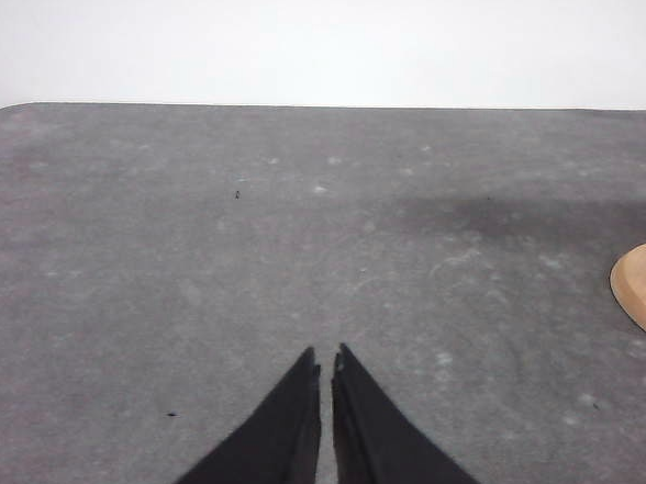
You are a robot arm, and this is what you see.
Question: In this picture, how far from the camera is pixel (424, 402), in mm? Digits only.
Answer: 263

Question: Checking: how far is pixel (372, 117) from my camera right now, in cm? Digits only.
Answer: 67.1

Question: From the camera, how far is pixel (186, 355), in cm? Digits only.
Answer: 28.9

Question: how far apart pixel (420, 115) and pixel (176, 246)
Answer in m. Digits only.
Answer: 0.421

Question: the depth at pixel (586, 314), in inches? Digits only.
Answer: 12.9

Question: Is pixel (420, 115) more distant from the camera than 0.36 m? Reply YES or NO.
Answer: YES.

